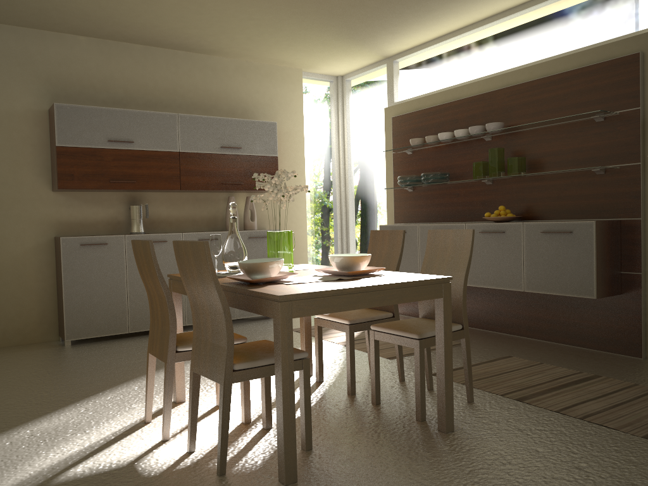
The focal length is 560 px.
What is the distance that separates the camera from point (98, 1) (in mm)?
4729

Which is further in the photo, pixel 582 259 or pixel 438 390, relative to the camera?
pixel 582 259

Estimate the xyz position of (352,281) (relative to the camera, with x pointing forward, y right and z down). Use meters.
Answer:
(2.75, 0.14, 0.19)

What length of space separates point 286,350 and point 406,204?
13.7ft

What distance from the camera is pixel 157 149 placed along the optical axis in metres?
5.65

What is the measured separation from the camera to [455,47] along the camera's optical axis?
575 centimetres

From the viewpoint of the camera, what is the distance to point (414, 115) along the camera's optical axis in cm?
608

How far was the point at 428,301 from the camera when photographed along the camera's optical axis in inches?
136

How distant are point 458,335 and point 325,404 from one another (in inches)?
34.8

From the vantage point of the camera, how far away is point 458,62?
226 inches

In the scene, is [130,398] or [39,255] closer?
[130,398]

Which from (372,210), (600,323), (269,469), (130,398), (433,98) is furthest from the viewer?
(372,210)

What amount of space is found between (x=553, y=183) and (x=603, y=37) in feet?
3.96

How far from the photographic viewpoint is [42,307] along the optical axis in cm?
540

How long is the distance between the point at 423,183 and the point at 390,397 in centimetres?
277

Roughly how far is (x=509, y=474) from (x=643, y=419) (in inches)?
42.1

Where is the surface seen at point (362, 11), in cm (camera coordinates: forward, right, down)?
(511, 35, -211)

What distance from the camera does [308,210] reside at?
7192 millimetres

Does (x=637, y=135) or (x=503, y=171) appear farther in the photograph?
(x=503, y=171)

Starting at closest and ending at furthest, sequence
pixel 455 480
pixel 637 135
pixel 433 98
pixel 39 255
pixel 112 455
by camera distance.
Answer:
pixel 455 480, pixel 112 455, pixel 637 135, pixel 39 255, pixel 433 98

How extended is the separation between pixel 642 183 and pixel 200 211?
14.1 feet

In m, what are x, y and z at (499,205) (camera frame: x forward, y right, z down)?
(5.19, 1.62, -0.35)

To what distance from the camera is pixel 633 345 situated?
4220 mm
